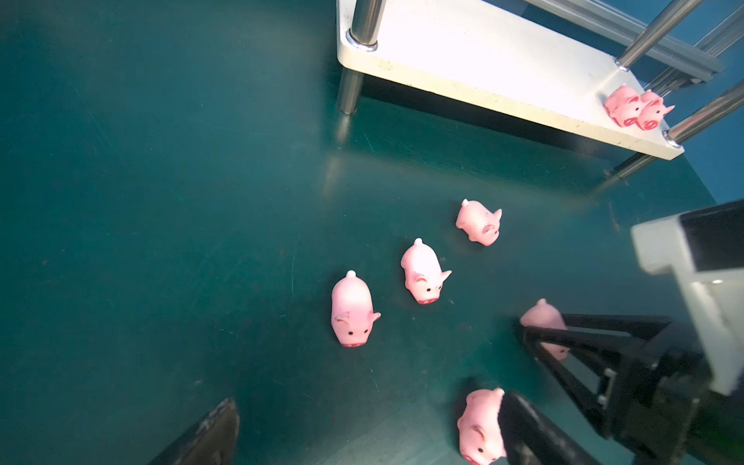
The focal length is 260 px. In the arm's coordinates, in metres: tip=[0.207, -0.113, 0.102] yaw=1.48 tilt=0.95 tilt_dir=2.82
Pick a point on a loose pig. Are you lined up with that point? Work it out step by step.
Loose pig: at (479, 426)
Where the gripper would land if lowered vertically: (321, 400)
Offset right in the image ≈ 0.106 m
Offset up in the image ≈ -0.017 m
Image right, in the arm's axes = (cos(yaw), sin(yaw)) = (cos(1.48), sin(1.48)) = (0.091, 0.996)
Image up, in the arm's axes = (-sin(yaw), cos(yaw)) = (-0.996, 0.091)
Move = offset right × image right + offset up × image up = 0.106 × (0.091, 0.996) + (-0.017) × (-0.996, 0.091) = (0.027, 0.104) m
Goal = tip + move = (0.207, -0.113) + (0.027, 0.104) = (0.234, -0.009) m
Distance to move = √(0.027² + 0.104²) = 0.107 m
Lined up (within 0.02 m)? 0.107 ≥ 0.02, so no
